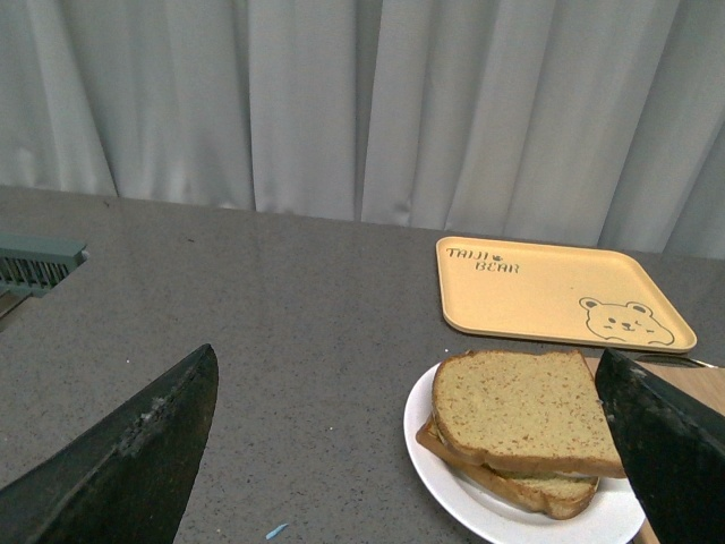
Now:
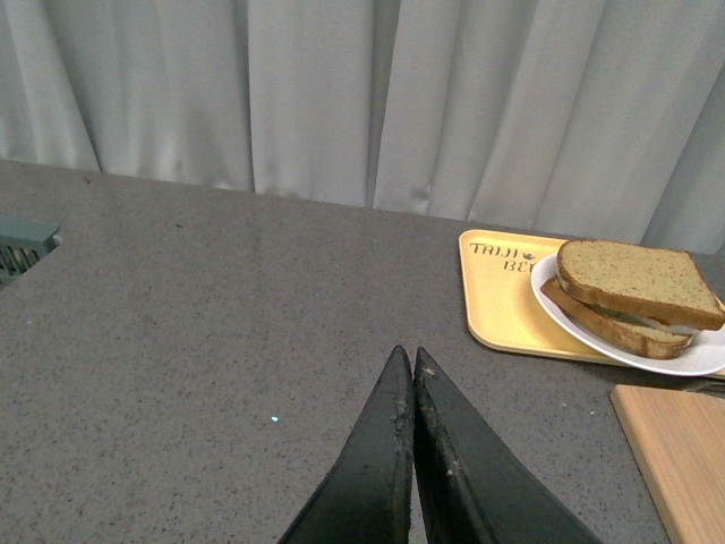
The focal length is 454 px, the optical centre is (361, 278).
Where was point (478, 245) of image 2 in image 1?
[453, 250]
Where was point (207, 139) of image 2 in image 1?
[214, 165]
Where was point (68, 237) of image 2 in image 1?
[94, 252]
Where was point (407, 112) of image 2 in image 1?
[387, 137]
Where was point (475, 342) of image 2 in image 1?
[449, 328]
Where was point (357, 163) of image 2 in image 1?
[346, 182]
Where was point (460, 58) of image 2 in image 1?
[430, 91]
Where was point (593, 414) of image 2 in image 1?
hidden
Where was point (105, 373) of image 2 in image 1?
[138, 359]
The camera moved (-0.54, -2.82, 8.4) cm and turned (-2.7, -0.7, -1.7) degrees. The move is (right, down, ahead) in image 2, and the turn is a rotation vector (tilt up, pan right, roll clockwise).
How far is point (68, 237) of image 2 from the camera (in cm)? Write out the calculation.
In image 1: (94, 252)
Lens distortion: small
Corrected for the turn = (94, 252) rotated by (2.7, 0.7, 1.7) degrees = (102, 223)
Shift in x = 102 - 68 = 34 px
Pixels from centre = 102 - 361 = -259 px
Depth = (focal length * move right - pixels from centre * move ahead) / shift = (454 * (-0.54) - (-259) * 8.4) / 34 = (-245.16 - (-2175.6)) / 34 = 1930.44 / 34 = 56.8 cm
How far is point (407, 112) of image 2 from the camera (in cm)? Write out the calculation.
In image 1: (387, 137)
Lens distortion: small
Corrected for the turn = (387, 137) rotated by (2.7, 0.7, 1.7) degrees = (398, 114)
Shift in x = 398 - 407 = -9 px, too small to triangulate
Estimated depth ~ 58.3 cm
